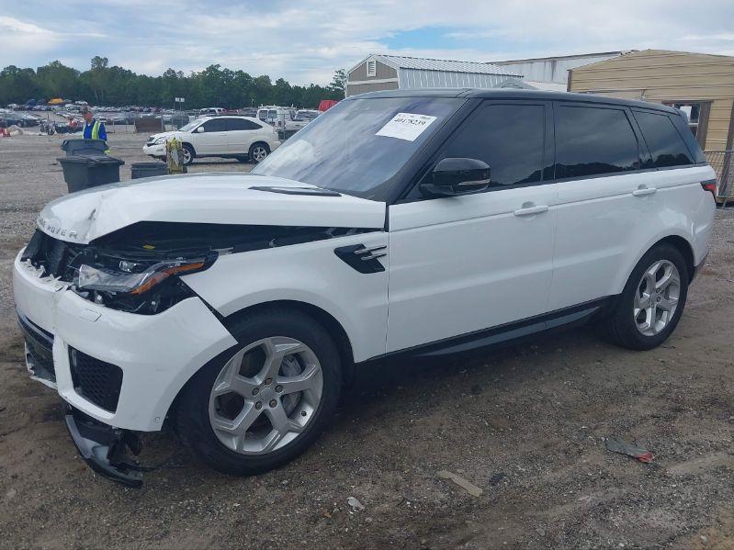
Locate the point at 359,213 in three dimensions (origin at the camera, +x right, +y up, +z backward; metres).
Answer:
(-0.04, 0.31, -3.33)

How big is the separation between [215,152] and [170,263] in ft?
64.9

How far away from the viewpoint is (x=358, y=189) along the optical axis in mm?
3631

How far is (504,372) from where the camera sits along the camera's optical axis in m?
4.63

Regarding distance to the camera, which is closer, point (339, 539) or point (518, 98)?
point (339, 539)

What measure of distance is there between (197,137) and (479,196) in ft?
62.7

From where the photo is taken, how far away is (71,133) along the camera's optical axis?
43.9 m

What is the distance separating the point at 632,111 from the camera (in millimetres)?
4831

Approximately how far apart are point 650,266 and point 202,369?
348 cm

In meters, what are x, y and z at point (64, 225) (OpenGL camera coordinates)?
(-1.49, 0.25, -3.22)

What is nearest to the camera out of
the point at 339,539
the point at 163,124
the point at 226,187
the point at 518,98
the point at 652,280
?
the point at 339,539

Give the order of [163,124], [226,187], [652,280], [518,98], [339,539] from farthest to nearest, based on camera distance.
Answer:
[163,124], [652,280], [518,98], [226,187], [339,539]

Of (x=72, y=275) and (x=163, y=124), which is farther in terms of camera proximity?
(x=163, y=124)

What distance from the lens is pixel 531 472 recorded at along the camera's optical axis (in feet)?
11.0

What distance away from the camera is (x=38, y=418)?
3.73 metres

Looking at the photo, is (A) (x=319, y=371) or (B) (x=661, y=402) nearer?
(A) (x=319, y=371)

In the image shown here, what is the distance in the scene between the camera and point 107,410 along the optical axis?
2856 mm

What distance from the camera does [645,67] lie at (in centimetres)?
1388

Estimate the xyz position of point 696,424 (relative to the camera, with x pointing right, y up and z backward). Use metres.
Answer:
(1.98, -0.90, -3.92)

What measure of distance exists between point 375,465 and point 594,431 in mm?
1361

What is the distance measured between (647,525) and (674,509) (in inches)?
9.0

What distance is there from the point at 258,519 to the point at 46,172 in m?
18.7

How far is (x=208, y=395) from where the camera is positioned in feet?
9.66
